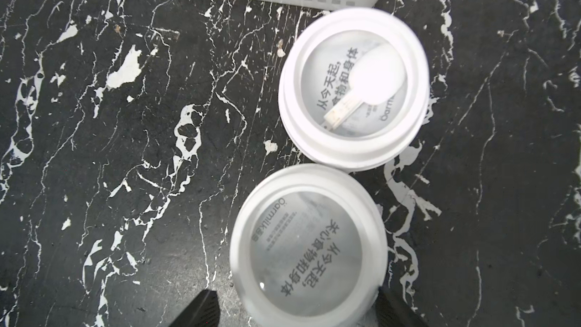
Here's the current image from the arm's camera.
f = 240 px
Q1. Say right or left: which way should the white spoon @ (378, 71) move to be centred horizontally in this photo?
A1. left

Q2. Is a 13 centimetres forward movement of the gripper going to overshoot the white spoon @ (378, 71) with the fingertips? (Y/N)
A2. Y

